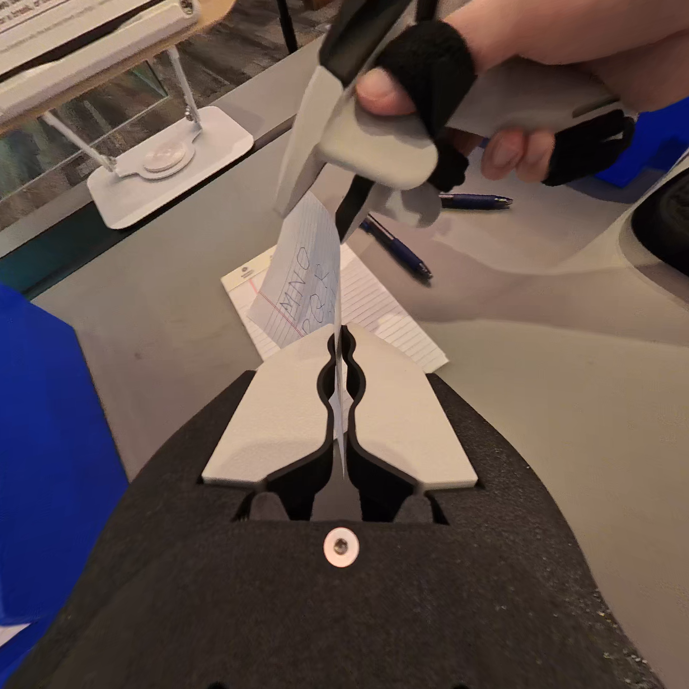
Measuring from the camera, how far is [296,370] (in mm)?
97

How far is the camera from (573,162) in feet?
0.420

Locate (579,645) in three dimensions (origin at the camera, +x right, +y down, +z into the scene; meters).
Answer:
(0.032, 0.042, 0.040)

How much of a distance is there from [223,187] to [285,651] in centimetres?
43.7

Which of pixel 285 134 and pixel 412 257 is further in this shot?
pixel 285 134

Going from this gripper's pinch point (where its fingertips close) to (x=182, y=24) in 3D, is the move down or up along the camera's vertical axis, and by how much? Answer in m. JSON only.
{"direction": "up", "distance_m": 0.292}

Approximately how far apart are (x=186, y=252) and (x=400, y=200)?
26.3cm

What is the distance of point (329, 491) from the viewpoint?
20.6 centimetres

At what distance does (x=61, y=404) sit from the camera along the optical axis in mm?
222

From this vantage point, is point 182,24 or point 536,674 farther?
point 182,24

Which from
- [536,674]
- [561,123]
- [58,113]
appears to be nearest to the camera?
[536,674]

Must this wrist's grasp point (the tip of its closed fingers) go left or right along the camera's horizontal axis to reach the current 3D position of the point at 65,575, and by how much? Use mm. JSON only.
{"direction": "left", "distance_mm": 140}

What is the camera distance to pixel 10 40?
23.5 cm

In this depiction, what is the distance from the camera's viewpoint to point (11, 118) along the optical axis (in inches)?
9.94

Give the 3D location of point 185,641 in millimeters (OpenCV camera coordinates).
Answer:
(-22, 40, 39)

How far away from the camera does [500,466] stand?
0.222 ft

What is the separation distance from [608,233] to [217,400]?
0.335m

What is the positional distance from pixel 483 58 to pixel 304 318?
0.456ft

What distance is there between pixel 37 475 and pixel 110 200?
0.384m

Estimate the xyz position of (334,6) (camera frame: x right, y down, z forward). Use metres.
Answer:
(-0.072, -2.575, 2.201)

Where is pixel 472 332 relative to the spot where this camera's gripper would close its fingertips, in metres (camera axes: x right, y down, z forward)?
(0.106, -0.002, 0.092)

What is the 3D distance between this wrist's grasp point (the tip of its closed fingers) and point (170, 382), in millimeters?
204

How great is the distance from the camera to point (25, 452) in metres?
0.169

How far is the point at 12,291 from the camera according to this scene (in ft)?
0.844

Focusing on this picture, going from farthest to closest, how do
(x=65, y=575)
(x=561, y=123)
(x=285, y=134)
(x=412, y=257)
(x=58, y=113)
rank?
(x=58, y=113), (x=285, y=134), (x=412, y=257), (x=65, y=575), (x=561, y=123)

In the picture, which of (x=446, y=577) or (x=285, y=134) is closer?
(x=446, y=577)

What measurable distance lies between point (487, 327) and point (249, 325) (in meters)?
0.210
